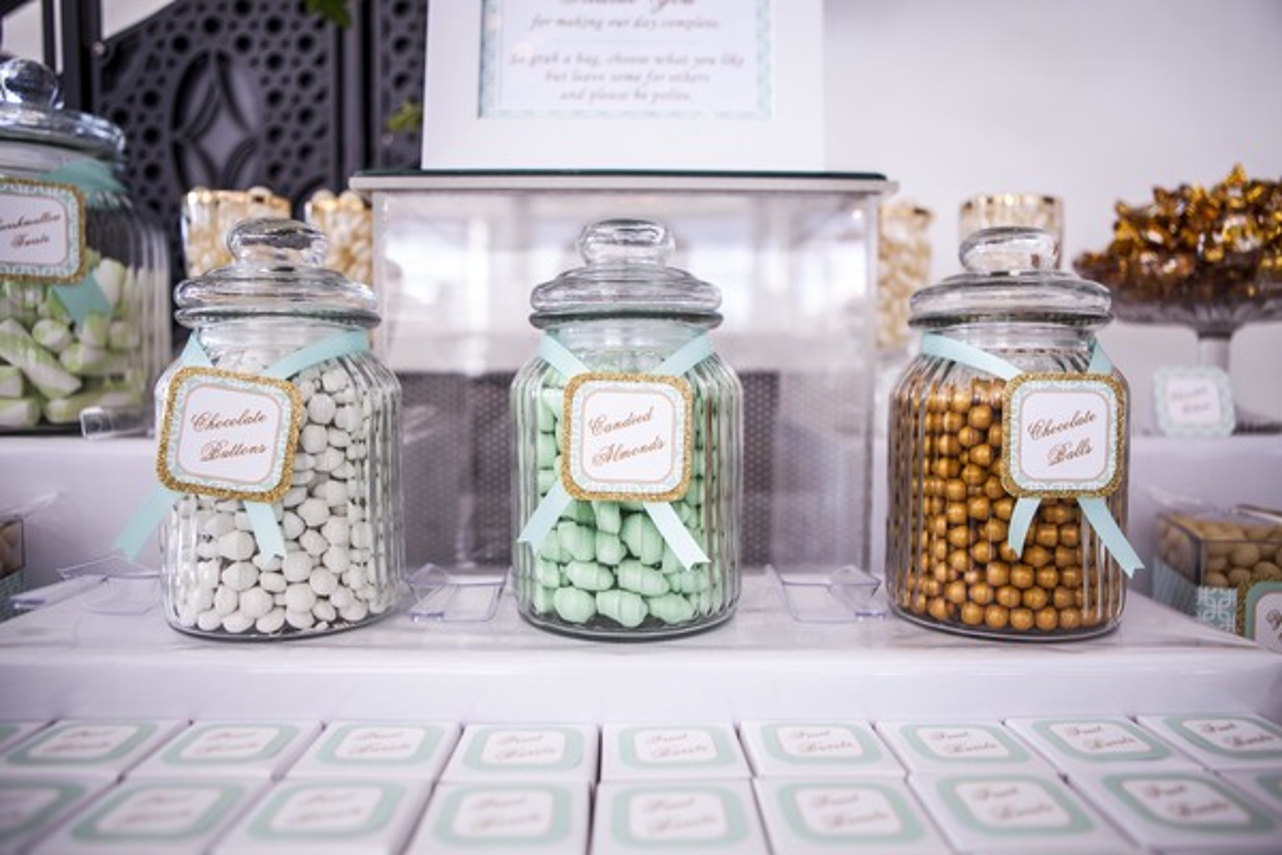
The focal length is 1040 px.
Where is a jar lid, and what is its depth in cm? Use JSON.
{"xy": [1011, 285], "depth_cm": 53.1}
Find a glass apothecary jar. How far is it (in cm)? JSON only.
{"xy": [627, 447], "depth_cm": 49.5}
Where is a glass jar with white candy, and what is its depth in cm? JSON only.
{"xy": [280, 449], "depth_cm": 50.1}
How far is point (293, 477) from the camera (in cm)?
51.0
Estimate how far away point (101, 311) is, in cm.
68.4
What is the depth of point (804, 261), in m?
0.74
